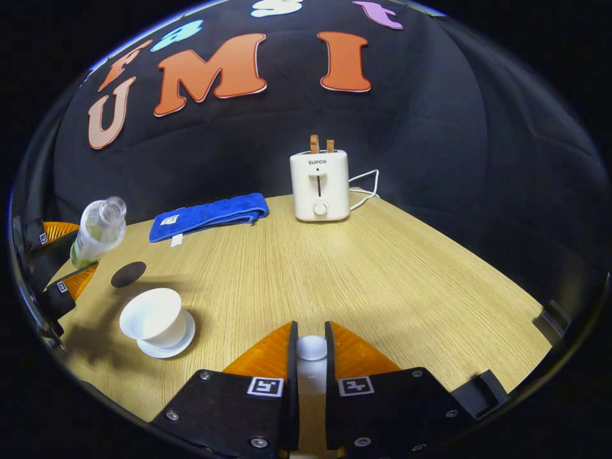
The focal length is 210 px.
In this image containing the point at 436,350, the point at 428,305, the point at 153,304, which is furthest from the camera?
the point at 428,305

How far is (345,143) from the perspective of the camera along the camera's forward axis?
2.073 feet

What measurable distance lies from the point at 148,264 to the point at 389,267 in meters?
0.469

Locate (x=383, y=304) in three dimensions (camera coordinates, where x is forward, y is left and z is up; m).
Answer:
(0.210, -0.090, -0.098)

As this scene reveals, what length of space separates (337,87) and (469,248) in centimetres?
82.8

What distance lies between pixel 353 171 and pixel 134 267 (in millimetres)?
742

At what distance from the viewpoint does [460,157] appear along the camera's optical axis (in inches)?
20.95

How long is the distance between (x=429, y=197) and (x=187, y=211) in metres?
0.844

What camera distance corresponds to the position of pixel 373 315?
7.71 inches

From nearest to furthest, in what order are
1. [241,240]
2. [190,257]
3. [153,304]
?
[153,304] → [190,257] → [241,240]

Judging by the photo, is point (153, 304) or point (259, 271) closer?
point (153, 304)

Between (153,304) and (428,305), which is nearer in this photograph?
(153,304)

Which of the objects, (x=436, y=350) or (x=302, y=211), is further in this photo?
(x=302, y=211)

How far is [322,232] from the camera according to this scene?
420 mm

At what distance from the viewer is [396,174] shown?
0.701 meters

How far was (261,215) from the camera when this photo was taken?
537 mm

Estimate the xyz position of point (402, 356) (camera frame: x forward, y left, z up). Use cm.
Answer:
(13.7, -8.8, -13.1)

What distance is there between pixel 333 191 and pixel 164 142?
0.579 m

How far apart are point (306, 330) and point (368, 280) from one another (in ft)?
0.378

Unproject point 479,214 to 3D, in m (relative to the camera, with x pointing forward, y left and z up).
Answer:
(0.557, -0.647, 0.070)

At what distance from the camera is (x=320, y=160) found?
398mm

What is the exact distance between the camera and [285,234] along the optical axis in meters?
0.427

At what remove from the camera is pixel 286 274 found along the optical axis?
0.961ft
